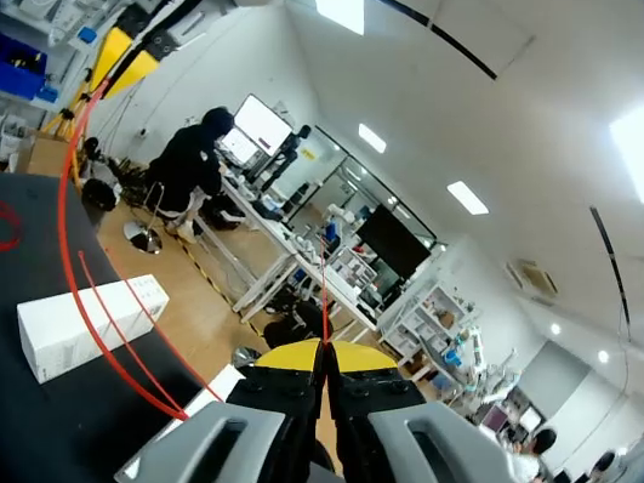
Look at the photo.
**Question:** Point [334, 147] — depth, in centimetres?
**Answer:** I'd estimate 538.8 centimetres.

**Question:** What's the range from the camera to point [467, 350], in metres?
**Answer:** It's about 3.753 metres away.

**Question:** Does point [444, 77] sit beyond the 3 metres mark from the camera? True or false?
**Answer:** false

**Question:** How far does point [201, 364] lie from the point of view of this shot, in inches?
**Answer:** 50.8 inches, roughly.

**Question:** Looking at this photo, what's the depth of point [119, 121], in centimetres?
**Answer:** Estimated at 169.6 centimetres.

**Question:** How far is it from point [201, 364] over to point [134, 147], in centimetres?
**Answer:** Around 236.2 centimetres.

